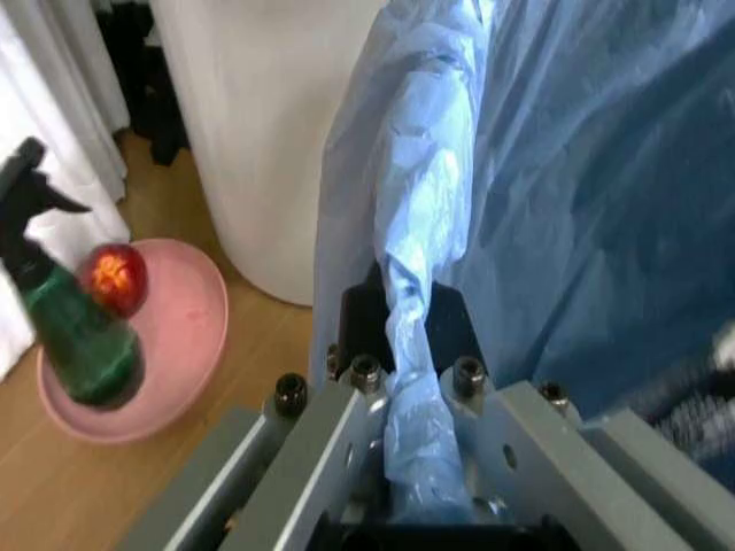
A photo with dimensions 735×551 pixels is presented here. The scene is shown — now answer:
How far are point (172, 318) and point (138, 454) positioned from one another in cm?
12.8

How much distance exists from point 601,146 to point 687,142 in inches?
1.41

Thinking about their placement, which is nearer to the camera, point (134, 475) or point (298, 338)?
point (134, 475)

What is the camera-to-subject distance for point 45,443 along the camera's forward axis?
418mm

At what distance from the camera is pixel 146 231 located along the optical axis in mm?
560

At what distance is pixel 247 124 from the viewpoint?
34.9cm

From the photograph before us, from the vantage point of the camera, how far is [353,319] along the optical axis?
0.359 ft

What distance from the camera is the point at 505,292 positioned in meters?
0.23

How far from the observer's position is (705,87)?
16.6 centimetres

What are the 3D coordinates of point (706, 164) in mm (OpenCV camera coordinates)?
(166, -40, 176)

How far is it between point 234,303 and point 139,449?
174 millimetres

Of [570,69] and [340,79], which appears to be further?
[340,79]

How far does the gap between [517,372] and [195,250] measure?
0.44m

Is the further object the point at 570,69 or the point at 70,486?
the point at 70,486

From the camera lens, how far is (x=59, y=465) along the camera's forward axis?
0.41 metres

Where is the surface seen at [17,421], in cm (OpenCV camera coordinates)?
(-39.9, 12.6, 42.5)

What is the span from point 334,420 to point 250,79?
0.30m

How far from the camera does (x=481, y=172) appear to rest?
204 mm

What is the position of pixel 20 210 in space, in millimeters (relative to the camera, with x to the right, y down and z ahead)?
(-279, -40, 299)

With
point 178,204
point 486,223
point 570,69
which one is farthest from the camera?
point 178,204

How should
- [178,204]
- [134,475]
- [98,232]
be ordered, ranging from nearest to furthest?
1. [134,475]
2. [98,232]
3. [178,204]

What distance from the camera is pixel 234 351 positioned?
1.606ft

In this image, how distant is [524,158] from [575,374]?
10.9 centimetres
